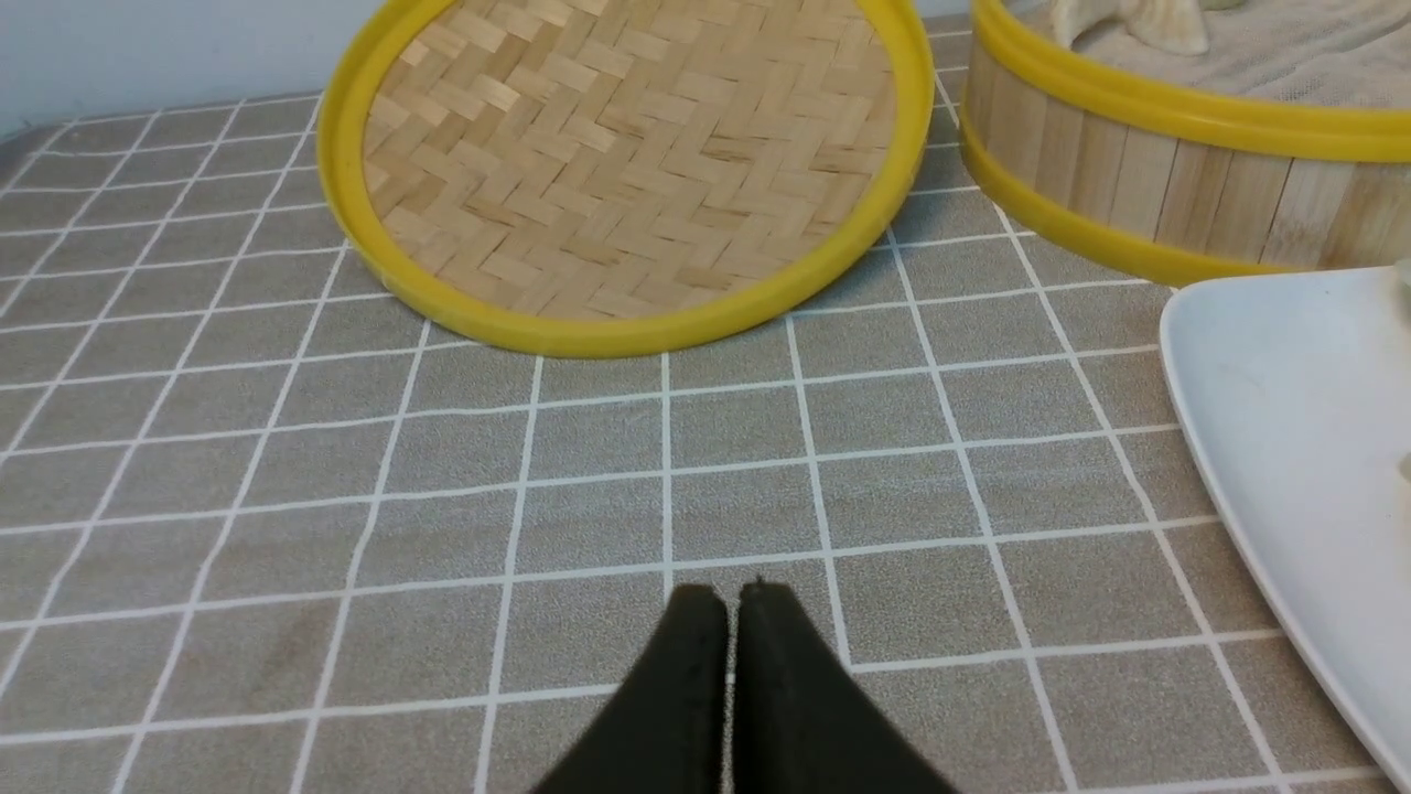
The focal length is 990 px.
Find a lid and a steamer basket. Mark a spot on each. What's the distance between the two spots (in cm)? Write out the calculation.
Lid: pixel (628, 165), depth ≈ 44.6 cm
Steamer basket: pixel (1158, 165), depth ≈ 35.2 cm
Offset in the image plane ≈ 19.6 cm
Depth offset = 44.6 - 35.2 = 9.4 cm
Straight-line distance = √(offset in the image plane² + depth offset²) = √(19.6² + 9.4²) = 21.7 cm
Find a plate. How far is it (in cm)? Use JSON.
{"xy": [1279, 419], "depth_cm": 31.3}
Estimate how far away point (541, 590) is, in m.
0.29
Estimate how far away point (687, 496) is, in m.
0.32
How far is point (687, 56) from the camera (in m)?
0.47
